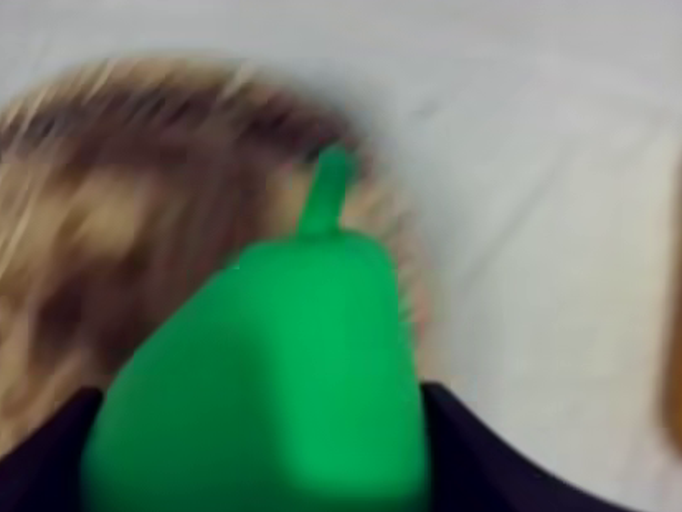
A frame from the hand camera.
1. How far back from the lens is the spot at pixel <154, 48>, in centimeters? Just the number.
33.1
2. In this image, is the spot at pixel <431, 189> over 70 cm away from the camera? (yes/no)
No.
3. Given 20 cm, is the spot at pixel <52, 156> nearer the camera than that? (yes/no)
No.
4. If I'm looking through this camera, how far away is the spot at pixel <565, 258>, in centimeters? Just the number.
35.6
5. how far the spot at pixel <238, 237> from the spot at pixel <535, 195>
Measure in centimeters. Just the number.
16.8
6. From this vantage point, how far off is the spot at pixel <620, 192>, in centimeters? Just the number.
36.0
